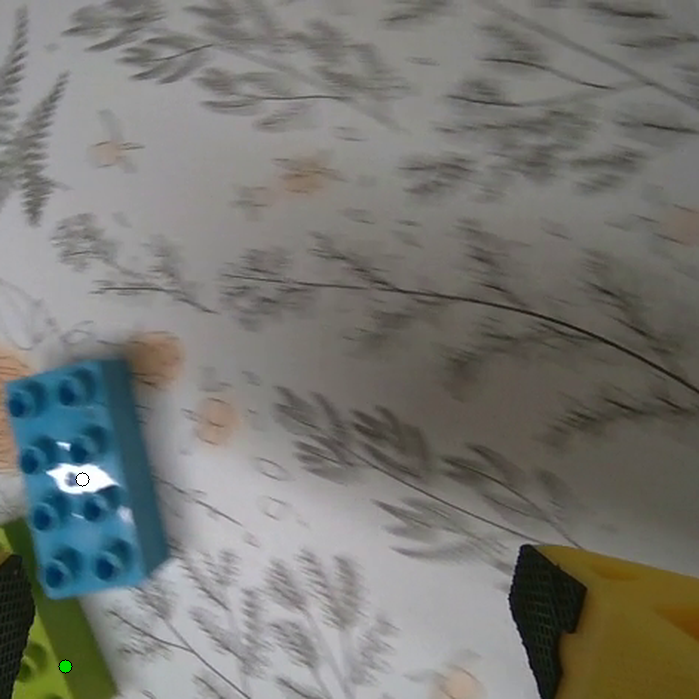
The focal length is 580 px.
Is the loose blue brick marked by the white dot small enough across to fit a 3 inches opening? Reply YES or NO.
YES.
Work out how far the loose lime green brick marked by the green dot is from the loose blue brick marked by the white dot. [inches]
2 inches.
